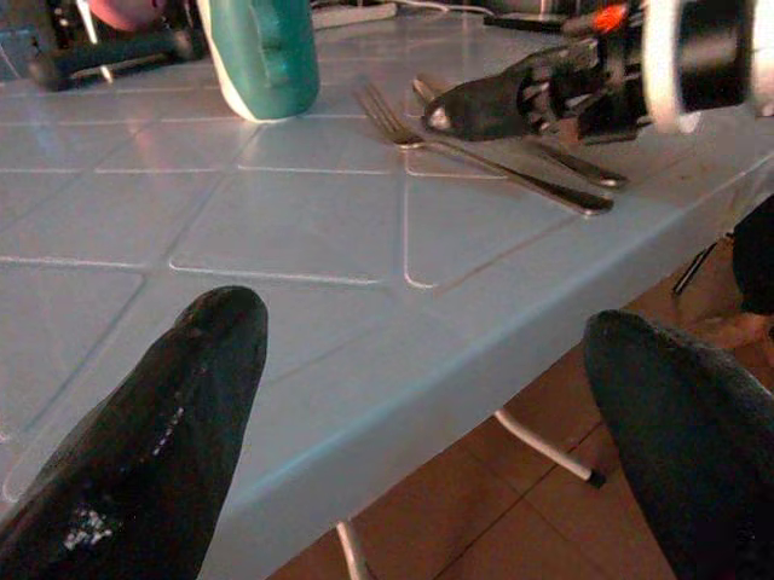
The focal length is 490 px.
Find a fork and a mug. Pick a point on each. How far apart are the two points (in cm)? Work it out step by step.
Fork: at (589, 204), depth ≈ 23.7 cm
Mug: at (261, 39), depth ≈ 33.3 cm
Difference in the image plane ≈ 22.5 cm
Depth difference = 33.3 − 23.7 = 9.6 cm
Distance = √(difference in the image plane² + depth difference²) = √(22.5² + 9.6²) = 24.5 cm
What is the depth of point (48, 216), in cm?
26.9
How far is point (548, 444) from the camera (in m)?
0.91
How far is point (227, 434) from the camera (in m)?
0.08
